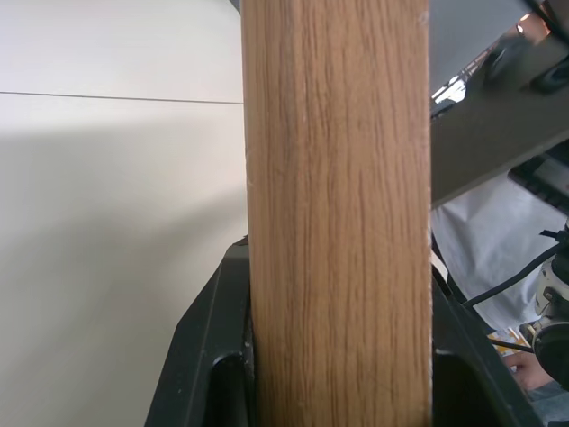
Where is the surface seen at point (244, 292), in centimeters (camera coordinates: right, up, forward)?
(-0.8, -1.5, 6.9)

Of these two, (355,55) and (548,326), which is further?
(548,326)

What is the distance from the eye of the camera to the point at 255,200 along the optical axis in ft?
0.202

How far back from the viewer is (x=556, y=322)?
313mm

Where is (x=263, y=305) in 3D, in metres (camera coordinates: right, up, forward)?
(-0.004, -0.016, 0.060)

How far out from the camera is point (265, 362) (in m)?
0.060

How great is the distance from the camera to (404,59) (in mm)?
57

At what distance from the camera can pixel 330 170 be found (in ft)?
0.186

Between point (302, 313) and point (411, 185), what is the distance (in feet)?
0.089

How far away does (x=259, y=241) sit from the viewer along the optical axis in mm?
60

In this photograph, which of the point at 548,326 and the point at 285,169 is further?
the point at 548,326

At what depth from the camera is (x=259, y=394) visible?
61mm

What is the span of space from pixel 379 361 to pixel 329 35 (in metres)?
0.053

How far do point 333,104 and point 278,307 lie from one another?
3.4 cm

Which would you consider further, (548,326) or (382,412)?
(548,326)

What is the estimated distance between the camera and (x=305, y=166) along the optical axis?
0.057 meters

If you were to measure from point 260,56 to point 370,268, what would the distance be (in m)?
0.040

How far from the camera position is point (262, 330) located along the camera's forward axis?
2.38 inches

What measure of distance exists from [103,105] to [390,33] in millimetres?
263

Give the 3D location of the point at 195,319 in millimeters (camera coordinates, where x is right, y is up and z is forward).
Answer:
(-16, -19, 65)

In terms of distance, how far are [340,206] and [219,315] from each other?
3.0 centimetres
